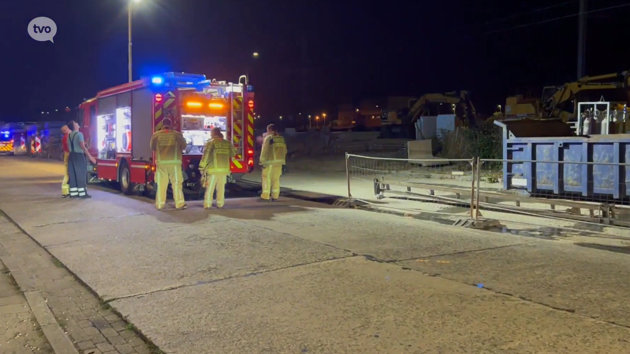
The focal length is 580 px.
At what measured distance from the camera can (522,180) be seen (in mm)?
10558

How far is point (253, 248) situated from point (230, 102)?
7.08 metres

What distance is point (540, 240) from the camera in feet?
26.7

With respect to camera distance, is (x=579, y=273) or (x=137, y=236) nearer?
(x=579, y=273)

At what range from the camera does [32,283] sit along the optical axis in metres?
6.55

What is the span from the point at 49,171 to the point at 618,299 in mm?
23544

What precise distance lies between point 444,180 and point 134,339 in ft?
42.5

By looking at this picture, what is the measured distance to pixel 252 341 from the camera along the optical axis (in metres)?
4.53

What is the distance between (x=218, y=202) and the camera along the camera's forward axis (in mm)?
12009

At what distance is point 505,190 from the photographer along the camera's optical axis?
35.9ft

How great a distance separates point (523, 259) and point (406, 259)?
138cm

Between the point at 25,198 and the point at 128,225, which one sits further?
the point at 25,198

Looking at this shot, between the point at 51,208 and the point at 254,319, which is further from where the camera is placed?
the point at 51,208

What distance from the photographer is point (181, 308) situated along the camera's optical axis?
5.41 metres

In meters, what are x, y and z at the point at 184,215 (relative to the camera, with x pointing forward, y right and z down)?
(11.05, -2.47, 0.72)

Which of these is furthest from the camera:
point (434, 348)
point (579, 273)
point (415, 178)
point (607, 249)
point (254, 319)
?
point (415, 178)

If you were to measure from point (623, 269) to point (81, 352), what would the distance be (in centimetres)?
556

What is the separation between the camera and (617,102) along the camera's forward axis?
1918cm

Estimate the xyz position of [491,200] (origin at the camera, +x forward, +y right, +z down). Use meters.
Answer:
(12.06, 3.67, 0.49)

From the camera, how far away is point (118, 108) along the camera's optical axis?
608 inches

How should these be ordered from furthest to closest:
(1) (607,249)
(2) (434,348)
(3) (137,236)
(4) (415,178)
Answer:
(4) (415,178), (3) (137,236), (1) (607,249), (2) (434,348)

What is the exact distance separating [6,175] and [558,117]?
69.0 ft

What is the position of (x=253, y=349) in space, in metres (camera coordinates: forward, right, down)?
(4.36, -0.46, 1.30)
